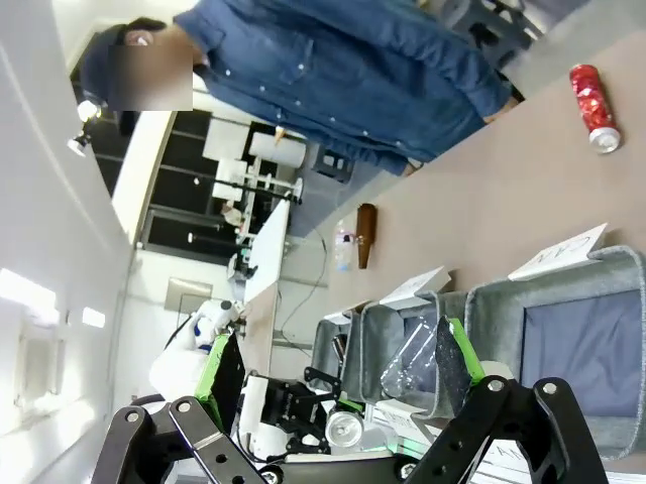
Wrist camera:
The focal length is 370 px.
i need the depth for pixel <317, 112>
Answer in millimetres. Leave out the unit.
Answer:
793
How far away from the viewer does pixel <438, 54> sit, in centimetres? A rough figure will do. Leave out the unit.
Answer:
63
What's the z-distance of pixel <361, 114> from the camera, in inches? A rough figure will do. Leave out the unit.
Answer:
31
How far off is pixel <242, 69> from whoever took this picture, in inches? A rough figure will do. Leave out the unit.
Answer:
28
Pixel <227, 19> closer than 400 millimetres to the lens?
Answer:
no
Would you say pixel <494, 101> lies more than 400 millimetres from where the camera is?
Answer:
yes
